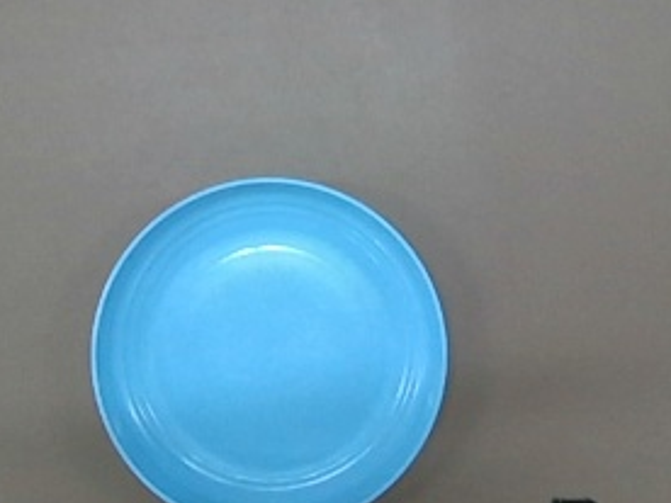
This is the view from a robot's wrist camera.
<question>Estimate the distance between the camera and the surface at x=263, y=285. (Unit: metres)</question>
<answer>0.55</answer>
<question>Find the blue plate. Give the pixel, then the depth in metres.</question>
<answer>x=268, y=355, 0.55 meters</answer>
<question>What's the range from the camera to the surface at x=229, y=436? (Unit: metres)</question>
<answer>0.55</answer>
